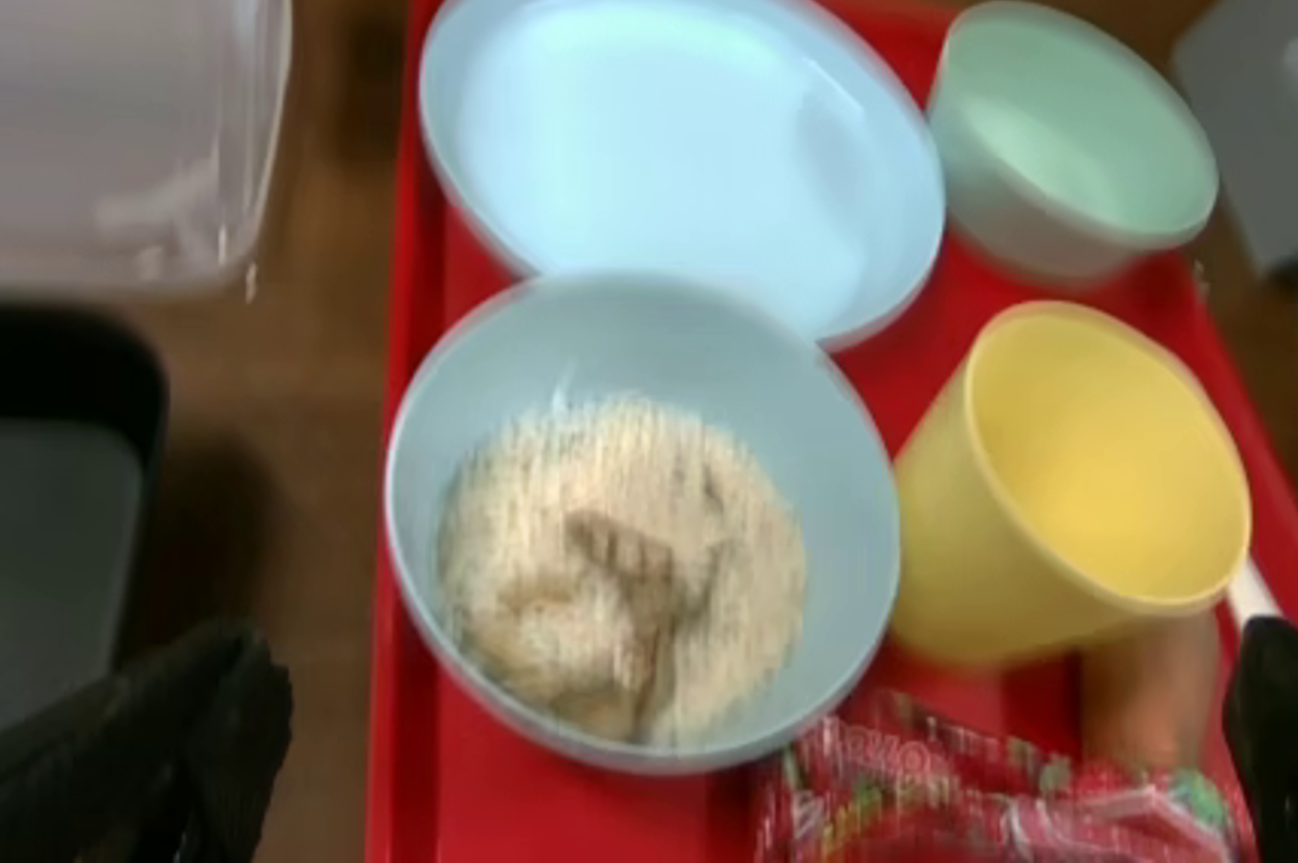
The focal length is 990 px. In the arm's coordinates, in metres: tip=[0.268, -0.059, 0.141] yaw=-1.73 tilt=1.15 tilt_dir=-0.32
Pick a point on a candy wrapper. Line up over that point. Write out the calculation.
Candy wrapper: pixel (892, 785)
Spot straight below the gripper: below the picture
Offset right in the picture ≈ 0.089 m
Offset up in the picture ≈ 0.028 m
Picture right, in the arm's axes = (cos(yaw), sin(yaw)) = (cos(-1.73), sin(-1.73)) = (-0.159, -0.987)
Picture up, in the arm's axes = (-sin(yaw), cos(yaw)) = (0.987, -0.159)
Move = offset right × picture right + offset up × picture up = 0.089 × (-0.159, -0.987) + 0.028 × (0.987, -0.159) = (0.013, -0.092) m
New position = tip + move = (0.268, -0.059) + (0.013, -0.092) = (0.281, -0.151) m
Distance to move = √(0.013² + (-0.092)²) = 0.093 m
Lined up before the move (within 0.02 m)? 0.093 ≥ 0.02, so no
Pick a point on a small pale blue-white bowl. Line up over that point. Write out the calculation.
Small pale blue-white bowl: pixel (576, 341)
Spot straight below the gripper: below the picture
Offset right in the picture ≈ -0.007 m
Offset up in the picture ≈ 0.125 m
Picture right, in the arm's axes = (cos(yaw), sin(yaw)) = (cos(-1.73), sin(-1.73)) = (-0.159, -0.987)
Picture up, in the arm's axes = (-sin(yaw), cos(yaw)) = (0.987, -0.159)
Move = offset right × picture right + offset up × picture up = -0.007 × (-0.159, -0.987) + 0.125 × (0.987, -0.159) = (0.124, -0.013) m
New position = tip + move = (0.268, -0.059) + (0.124, -0.013) = (0.392, -0.072) m
Distance to move = √(0.124² + (-0.013)²) = 0.125 m
Lined up before the move (within 0.02 m)? 0.125 ≥ 0.02, so no
